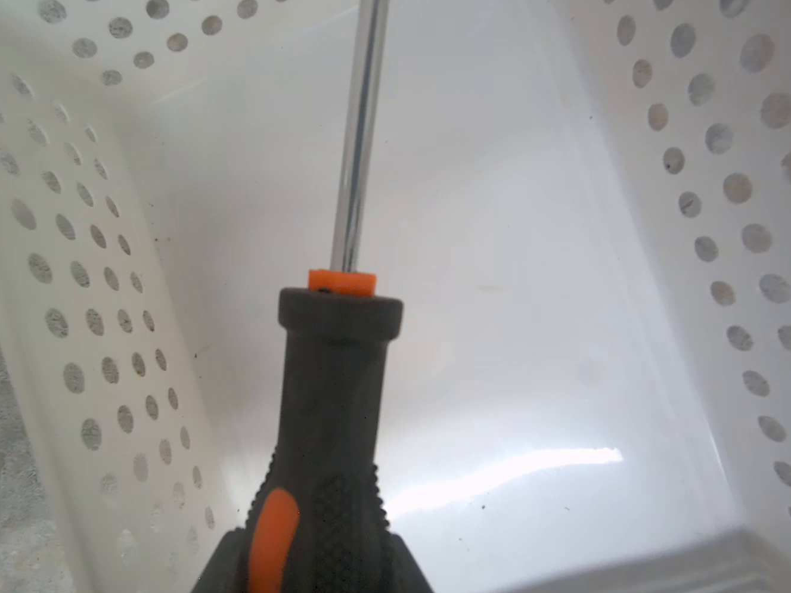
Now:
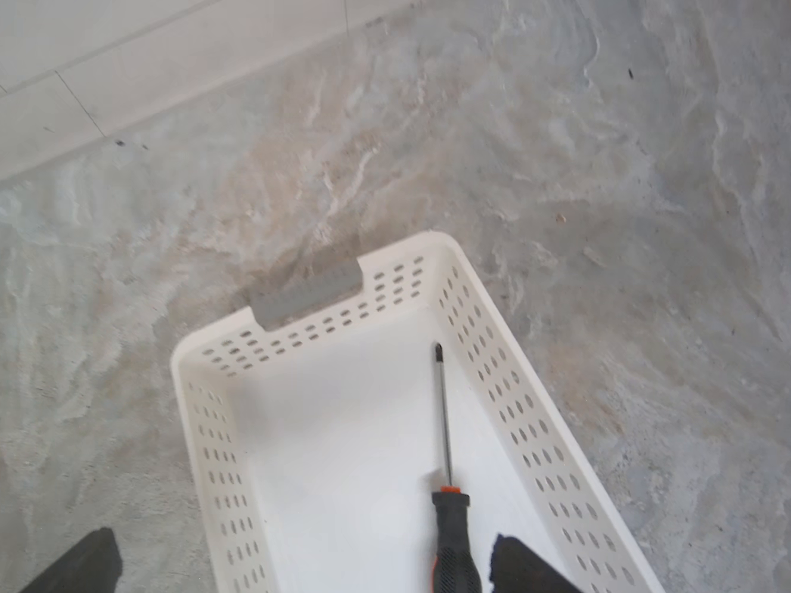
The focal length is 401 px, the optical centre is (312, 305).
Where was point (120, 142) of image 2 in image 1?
out of view
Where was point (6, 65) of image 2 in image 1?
out of view
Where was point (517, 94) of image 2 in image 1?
out of view
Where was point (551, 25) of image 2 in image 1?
out of view
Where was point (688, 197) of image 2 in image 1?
out of view
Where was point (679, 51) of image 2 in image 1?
out of view
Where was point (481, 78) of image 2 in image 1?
out of view
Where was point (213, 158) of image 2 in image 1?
out of view
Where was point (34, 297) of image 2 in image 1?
out of view
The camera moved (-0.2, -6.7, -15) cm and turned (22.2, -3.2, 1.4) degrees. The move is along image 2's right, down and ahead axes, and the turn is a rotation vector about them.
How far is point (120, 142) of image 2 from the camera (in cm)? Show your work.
In image 1: out of view, so can't triangulate
Depth ≈ 47.3 cm
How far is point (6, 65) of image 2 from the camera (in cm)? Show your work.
In image 1: out of view, so can't triangulate
Depth ≈ 40.8 cm
